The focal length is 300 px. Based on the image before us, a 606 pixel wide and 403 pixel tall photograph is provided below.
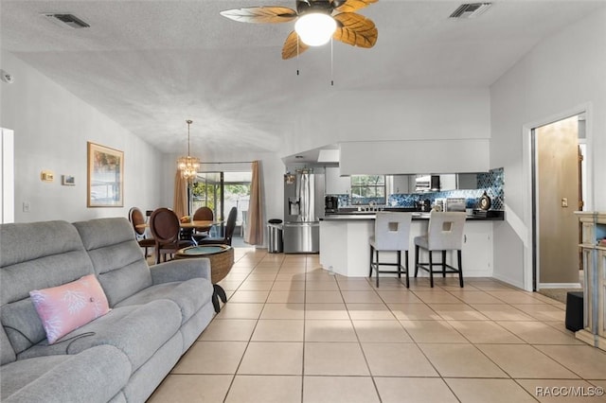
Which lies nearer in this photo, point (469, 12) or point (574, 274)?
point (469, 12)

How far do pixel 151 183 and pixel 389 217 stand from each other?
5.75 m

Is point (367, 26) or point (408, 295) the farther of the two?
point (408, 295)

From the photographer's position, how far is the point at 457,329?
2.57 meters

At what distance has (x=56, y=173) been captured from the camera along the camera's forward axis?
424 centimetres

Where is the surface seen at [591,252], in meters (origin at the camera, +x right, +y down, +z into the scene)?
(2.32, 0.41, 2.38)

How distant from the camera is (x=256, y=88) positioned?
446 centimetres

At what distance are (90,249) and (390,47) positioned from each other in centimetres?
358

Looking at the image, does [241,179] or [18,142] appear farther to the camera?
[241,179]

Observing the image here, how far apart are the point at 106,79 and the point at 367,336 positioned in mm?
4797

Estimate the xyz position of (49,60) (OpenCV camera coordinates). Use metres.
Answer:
(-3.24, -1.81, 3.79)

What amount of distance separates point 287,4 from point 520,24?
239 centimetres

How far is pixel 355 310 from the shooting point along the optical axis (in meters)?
3.03

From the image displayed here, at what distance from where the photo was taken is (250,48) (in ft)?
11.5

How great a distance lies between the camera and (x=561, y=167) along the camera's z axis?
3711mm

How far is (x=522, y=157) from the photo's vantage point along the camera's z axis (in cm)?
372

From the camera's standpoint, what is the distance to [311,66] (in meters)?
3.88

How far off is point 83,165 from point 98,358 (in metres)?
4.71

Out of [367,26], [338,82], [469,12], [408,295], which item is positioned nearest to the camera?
[367,26]

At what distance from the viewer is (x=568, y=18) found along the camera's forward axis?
114 inches

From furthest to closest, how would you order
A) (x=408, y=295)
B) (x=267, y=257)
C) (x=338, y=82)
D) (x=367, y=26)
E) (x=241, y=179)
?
1. (x=241, y=179)
2. (x=267, y=257)
3. (x=338, y=82)
4. (x=408, y=295)
5. (x=367, y=26)

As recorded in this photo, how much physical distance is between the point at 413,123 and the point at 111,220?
4.13 m

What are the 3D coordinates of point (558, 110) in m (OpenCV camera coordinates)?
(2.73, -0.98, 3.16)
